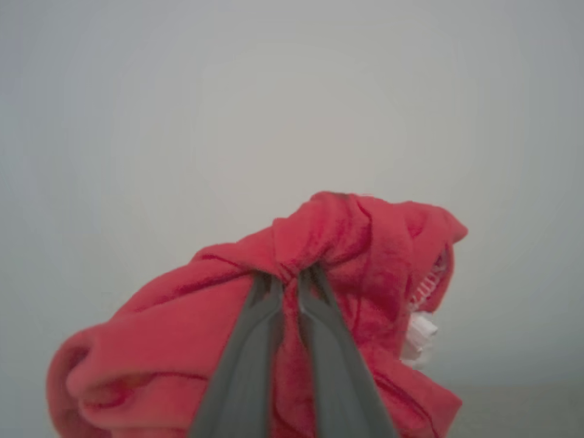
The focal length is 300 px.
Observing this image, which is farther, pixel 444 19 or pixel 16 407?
pixel 16 407

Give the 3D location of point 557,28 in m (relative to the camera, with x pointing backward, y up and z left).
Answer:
(-0.449, 0.300, -0.416)

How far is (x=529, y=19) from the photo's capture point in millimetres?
451

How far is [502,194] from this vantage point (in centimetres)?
54.3

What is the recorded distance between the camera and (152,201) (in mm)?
628

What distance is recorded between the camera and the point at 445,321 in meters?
0.64

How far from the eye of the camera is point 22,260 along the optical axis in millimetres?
635

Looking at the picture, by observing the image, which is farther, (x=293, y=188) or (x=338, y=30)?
(x=293, y=188)

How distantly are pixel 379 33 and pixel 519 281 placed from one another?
0.55m

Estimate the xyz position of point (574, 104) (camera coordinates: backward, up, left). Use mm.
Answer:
(-480, 192, -473)

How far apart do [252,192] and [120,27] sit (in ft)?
1.20

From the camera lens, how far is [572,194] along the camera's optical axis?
0.53 metres

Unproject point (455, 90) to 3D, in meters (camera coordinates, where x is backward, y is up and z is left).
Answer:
(-0.497, 0.215, -0.273)

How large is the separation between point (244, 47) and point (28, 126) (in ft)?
1.49

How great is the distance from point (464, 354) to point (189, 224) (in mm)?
691

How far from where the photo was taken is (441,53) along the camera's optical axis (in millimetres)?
483

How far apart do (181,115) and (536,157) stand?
643 millimetres

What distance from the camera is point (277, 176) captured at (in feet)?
1.90

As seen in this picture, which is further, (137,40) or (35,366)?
(35,366)

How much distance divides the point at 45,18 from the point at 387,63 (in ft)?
1.89

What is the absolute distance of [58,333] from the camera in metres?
0.69
